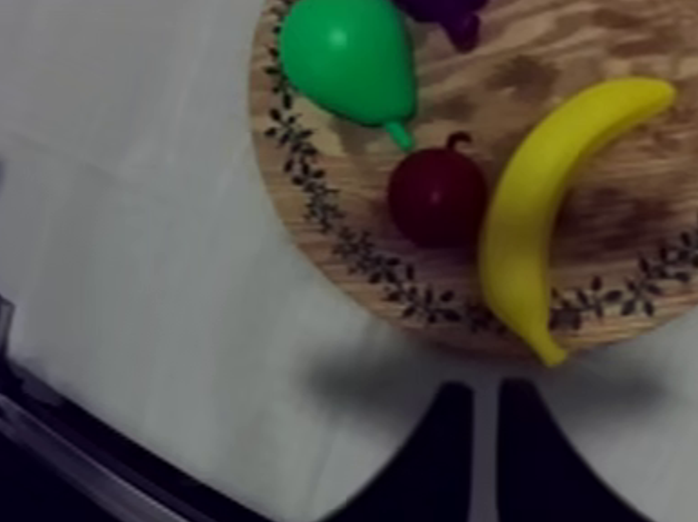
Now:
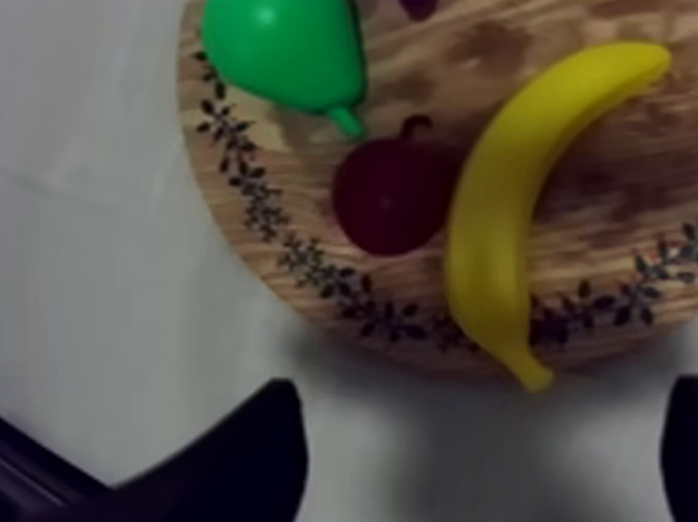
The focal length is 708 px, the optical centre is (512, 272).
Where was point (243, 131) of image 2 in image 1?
[307, 137]
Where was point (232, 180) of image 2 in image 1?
[295, 179]
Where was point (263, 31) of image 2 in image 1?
[336, 52]
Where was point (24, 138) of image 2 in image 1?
[96, 133]
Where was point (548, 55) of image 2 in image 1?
[572, 86]
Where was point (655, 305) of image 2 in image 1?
[656, 299]
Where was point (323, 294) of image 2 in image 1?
[371, 280]
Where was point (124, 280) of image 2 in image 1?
[185, 263]
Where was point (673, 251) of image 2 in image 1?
[672, 254]
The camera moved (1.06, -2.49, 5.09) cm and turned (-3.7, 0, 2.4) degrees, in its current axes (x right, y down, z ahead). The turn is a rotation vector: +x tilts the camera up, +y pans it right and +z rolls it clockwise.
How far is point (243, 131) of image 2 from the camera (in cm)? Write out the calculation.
Match in image 1: (307, 137)
Lens distortion: too large to triangulate
Estimated depth ≈ 30.7 cm
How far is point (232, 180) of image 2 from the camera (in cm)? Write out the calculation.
Match in image 1: (295, 179)
Lens distortion: too large to triangulate
Estimated depth ≈ 30.5 cm
